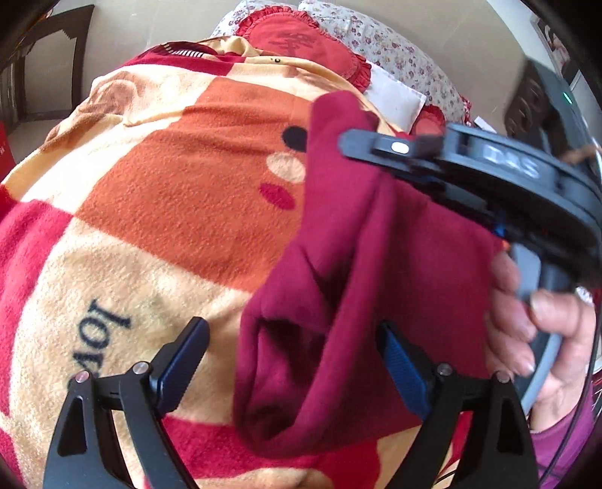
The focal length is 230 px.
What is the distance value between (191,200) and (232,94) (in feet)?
0.475

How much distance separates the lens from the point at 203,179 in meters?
0.146

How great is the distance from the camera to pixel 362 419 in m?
0.103

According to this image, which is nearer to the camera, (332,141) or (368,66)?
(332,141)

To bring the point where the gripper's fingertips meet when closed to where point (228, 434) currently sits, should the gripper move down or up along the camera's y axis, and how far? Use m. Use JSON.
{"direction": "down", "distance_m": 0.055}

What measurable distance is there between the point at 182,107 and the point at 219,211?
0.125 m

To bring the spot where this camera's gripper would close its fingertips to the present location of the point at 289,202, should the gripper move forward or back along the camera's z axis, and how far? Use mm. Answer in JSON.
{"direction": "forward", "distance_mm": 51}

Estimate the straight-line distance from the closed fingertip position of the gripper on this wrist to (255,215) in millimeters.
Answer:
74

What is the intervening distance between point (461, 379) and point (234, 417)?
0.105 metres

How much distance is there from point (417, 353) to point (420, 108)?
97.1cm

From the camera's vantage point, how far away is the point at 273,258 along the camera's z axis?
0.152 m

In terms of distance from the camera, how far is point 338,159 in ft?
0.393

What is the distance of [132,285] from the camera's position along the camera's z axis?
9.9cm

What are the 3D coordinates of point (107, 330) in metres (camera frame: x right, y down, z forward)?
(-0.089, 0.035, 0.082)

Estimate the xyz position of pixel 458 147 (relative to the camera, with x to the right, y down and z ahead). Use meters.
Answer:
(0.060, -0.040, 0.060)

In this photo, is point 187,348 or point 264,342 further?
point 264,342

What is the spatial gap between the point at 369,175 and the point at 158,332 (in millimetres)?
134

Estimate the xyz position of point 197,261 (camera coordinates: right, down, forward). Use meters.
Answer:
(-0.053, 0.003, 0.124)

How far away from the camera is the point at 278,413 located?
0.310 feet

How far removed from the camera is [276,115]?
197 millimetres

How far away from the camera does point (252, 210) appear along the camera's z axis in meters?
0.159

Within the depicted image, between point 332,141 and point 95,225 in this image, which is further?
point 332,141

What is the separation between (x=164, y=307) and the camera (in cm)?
10.5

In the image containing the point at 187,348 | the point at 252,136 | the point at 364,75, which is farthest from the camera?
the point at 364,75

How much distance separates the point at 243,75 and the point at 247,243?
10.75 inches

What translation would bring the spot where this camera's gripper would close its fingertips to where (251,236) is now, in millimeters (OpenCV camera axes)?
(-26, -48, 19)

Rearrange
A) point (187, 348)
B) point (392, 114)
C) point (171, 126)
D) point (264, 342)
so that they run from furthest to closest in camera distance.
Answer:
point (392, 114), point (171, 126), point (264, 342), point (187, 348)
